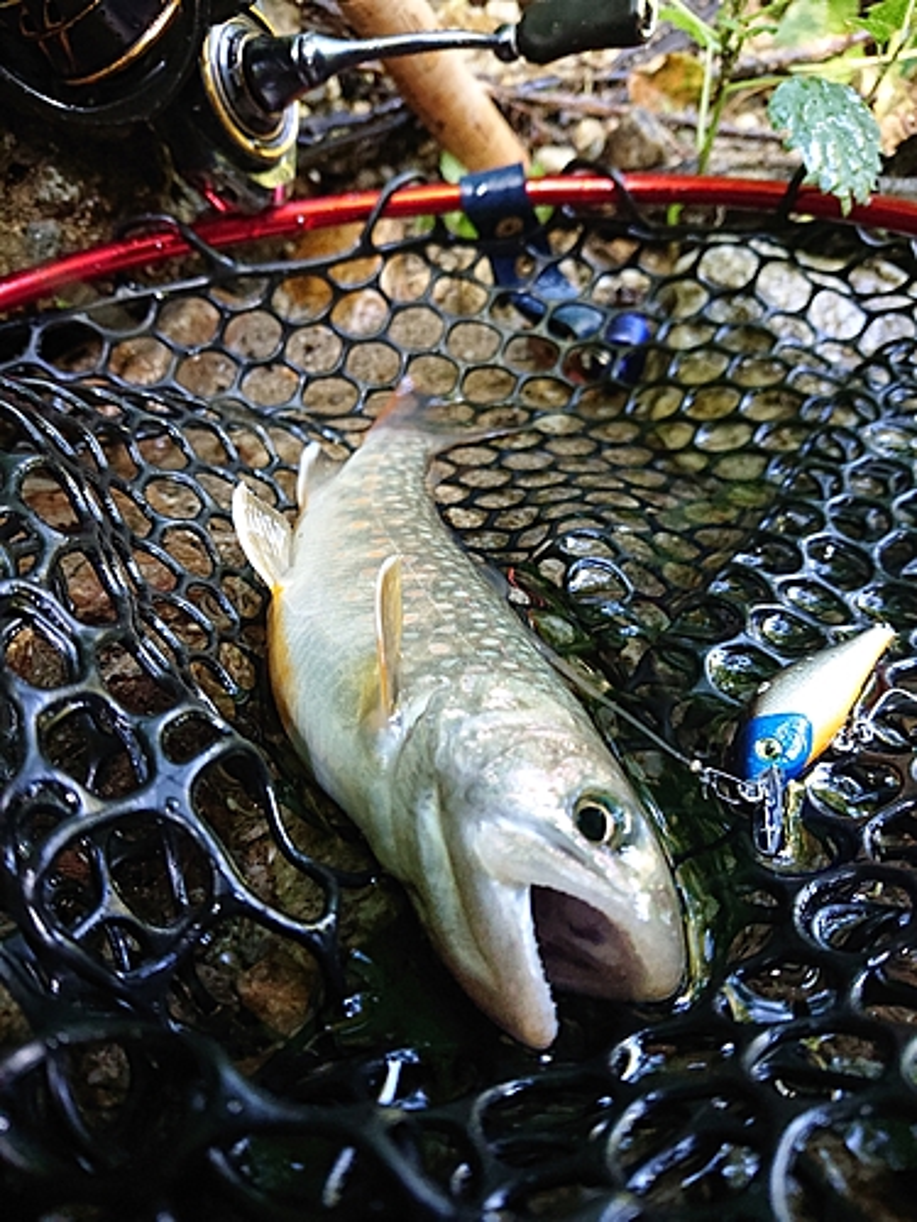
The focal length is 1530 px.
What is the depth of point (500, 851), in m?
0.295
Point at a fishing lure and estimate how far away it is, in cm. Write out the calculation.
Position in the image: (800, 722)
Edges: (756, 837), (879, 624)
Apparent span = sqrt((879 - 756)^2 + (837 - 624)^2) = 246 px
Real span: about 5.4 cm
Distance from the camera = focal length * real span / apparent span = 1530 * 5.4 / 246 = 33.6 cm
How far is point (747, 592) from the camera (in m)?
0.392
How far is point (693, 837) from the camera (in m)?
0.341
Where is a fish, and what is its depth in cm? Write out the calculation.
Position in the image: (458, 736)
Edges: (306, 448), (600, 995)
Apparent span = sqrt((600 - 306)^2 + (995 - 448)^2) = 621 px
Real span: about 13.1 cm
Distance from the camera = focal length * real span / apparent span = 1530 * 13.1 / 621 = 32.3 cm
